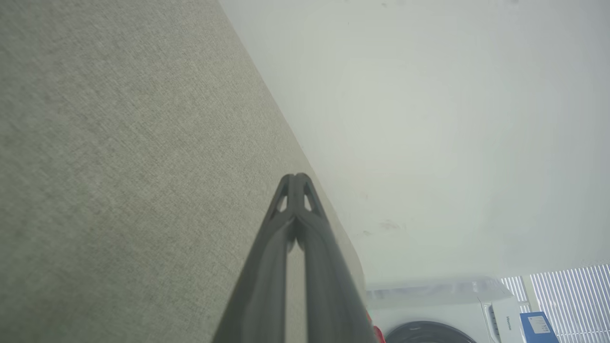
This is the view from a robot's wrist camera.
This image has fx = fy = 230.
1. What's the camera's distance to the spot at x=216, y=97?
25.9 centimetres
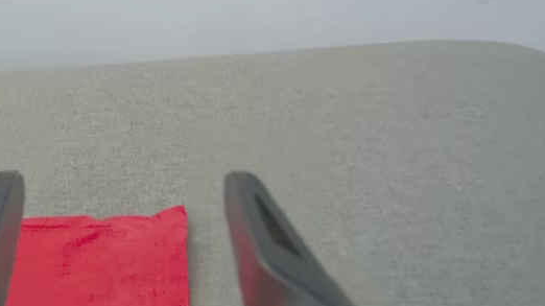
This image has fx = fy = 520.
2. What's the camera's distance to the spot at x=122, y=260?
25.9 centimetres
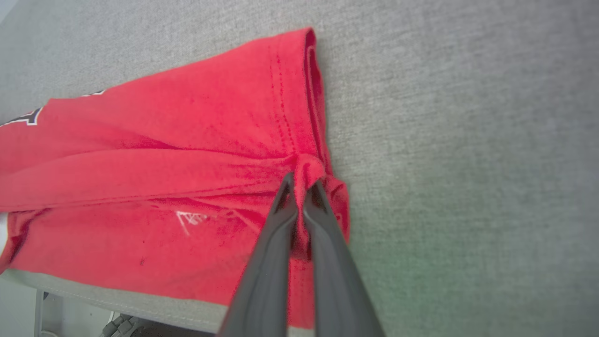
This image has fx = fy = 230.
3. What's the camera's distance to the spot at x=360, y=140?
9.9 centimetres
